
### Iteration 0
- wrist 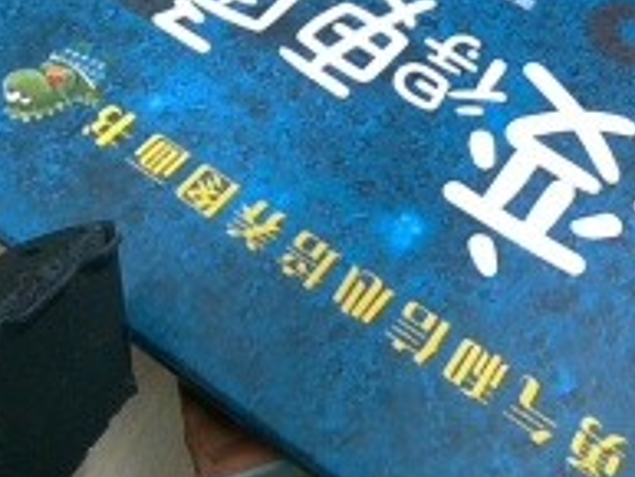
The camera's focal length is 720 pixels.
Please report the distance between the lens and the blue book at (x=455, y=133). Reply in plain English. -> It's roughly 10.6 cm from the lens.
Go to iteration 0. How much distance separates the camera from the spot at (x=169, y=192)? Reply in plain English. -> It's roughly 10.0 cm from the lens.

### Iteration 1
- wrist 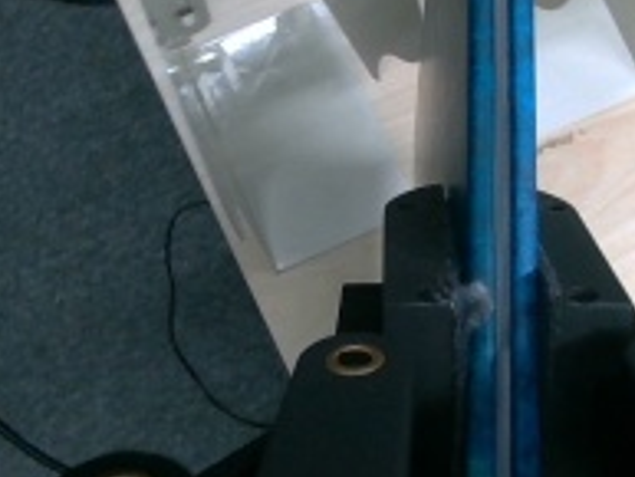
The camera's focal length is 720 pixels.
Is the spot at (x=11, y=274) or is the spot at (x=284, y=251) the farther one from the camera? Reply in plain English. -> The spot at (x=11, y=274) lies farther out.
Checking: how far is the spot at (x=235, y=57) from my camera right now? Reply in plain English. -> Somewhere near 40.6 cm.
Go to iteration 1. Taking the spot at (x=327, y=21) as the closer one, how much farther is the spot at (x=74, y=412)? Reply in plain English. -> I'd say 59.6 cm.
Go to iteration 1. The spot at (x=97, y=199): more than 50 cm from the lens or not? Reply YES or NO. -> YES

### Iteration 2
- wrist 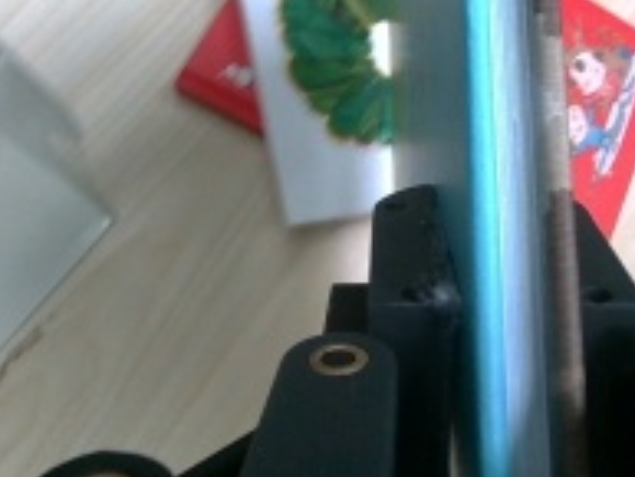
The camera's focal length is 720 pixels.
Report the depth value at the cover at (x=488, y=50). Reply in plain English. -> Its depth is about 7.6 cm.

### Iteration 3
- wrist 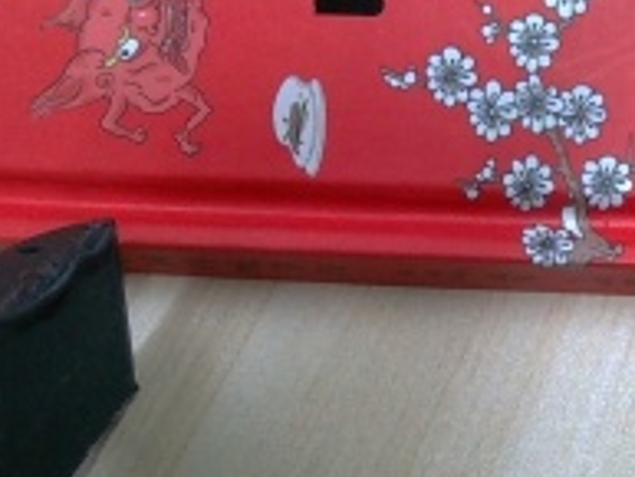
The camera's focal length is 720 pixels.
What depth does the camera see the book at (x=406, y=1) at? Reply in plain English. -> The book at (x=406, y=1) sits about 8.6 cm away.
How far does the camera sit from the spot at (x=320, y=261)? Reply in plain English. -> 8.9 cm, roughly.
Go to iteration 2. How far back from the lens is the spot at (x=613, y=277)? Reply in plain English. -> About 8.1 cm.
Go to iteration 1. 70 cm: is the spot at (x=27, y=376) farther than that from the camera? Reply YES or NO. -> YES
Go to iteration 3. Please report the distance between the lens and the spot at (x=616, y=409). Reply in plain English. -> I'd say 9.1 cm.
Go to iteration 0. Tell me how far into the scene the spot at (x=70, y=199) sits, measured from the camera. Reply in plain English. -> 10.0 cm or so.
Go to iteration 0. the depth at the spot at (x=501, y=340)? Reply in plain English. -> Around 8.9 cm.
